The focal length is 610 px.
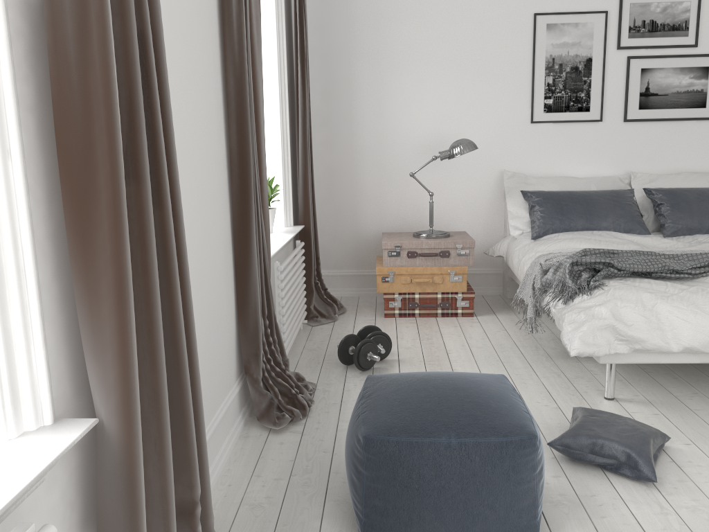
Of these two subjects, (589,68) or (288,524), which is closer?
(288,524)

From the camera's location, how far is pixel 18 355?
111cm

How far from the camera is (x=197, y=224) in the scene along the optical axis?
83.7 inches

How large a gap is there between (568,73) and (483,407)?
3.64m

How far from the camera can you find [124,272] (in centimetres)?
115

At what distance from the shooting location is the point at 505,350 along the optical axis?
3.64m

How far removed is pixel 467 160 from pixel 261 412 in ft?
9.62

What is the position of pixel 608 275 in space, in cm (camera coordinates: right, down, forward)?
(127, 5, 307)

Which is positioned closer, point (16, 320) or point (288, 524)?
point (16, 320)

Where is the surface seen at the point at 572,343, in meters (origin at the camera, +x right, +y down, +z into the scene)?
(0.94, 0.34, 2.64)

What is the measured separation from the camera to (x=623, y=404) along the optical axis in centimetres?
284

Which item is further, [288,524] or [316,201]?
[316,201]

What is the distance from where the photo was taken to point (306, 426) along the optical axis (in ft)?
8.80

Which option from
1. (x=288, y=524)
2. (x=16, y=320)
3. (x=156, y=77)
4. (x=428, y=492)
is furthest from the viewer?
(x=288, y=524)

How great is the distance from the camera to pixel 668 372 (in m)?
3.23

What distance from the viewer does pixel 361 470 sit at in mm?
1824

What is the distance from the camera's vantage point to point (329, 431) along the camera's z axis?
2.63 meters

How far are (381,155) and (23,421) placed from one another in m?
4.03

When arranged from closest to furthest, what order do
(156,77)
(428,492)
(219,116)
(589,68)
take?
(156,77) < (428,492) < (219,116) < (589,68)

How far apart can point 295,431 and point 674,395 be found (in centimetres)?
180

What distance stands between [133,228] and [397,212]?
383 cm

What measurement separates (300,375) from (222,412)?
0.73m

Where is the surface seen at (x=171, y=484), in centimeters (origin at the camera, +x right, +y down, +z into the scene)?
(-40, 48, 134)
